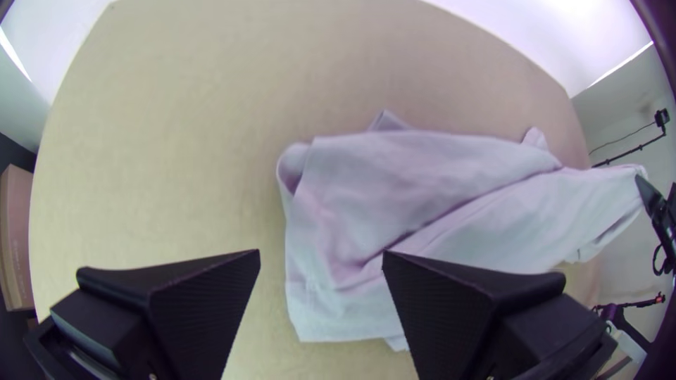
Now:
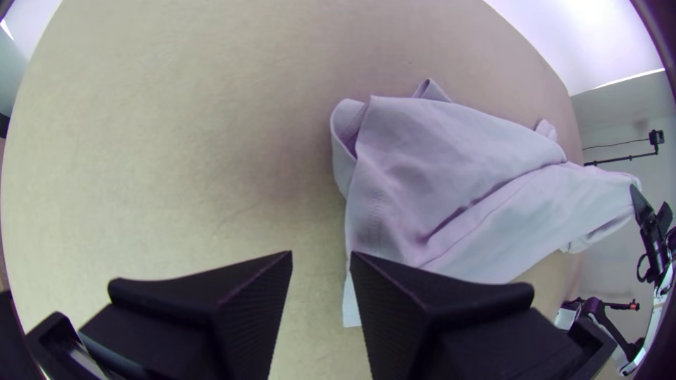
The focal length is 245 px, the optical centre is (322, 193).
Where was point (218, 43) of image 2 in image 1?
[195, 103]
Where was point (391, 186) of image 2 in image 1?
[327, 215]
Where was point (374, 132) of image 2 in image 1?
[315, 171]
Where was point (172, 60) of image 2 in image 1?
[161, 119]
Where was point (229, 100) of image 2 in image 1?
[203, 152]
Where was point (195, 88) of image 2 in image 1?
[178, 142]
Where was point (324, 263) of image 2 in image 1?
[282, 285]
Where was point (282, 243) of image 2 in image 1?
hidden
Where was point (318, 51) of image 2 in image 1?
[277, 101]
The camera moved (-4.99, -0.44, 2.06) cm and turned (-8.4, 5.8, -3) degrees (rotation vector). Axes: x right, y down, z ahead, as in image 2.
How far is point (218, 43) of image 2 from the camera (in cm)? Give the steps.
In image 1: (195, 103)
Lens distortion: too large to triangulate
Depth: about 13.4 cm
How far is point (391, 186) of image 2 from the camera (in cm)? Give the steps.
In image 1: (327, 215)
Lens distortion: small
Corrected for the turn = (327, 215) rotated by (8.4, -5.8, 3) degrees = (302, 179)
Disparity in x = 302 - 391 = -89 px
Pixels from centre = 302 - 322 = -20 px
Depth = (focal length * move right - pixels from centre * move ahead) / disparity = (245 * (-4.99) - (-20) * 2.06) / (-89) = (-1222.55 - (-41.2)) / (-89) = -1181.35 / (-89) = 13.3 cm
